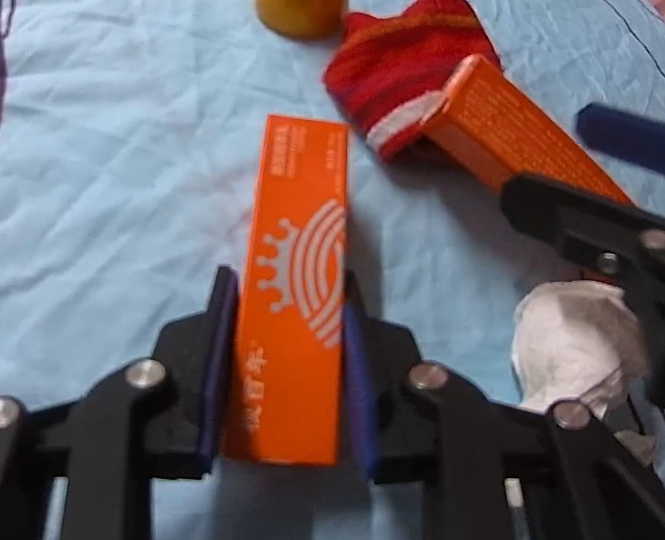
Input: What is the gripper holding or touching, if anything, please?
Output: An orange box with white markings
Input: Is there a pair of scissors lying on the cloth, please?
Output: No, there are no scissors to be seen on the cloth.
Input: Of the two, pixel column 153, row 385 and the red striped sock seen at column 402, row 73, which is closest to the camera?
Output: Pixel column 153, row 385
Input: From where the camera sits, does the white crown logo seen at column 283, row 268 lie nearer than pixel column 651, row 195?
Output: Yes
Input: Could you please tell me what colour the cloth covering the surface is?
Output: The cloth is light blue.
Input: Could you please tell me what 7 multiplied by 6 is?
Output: Seven multiplied by six is 42.
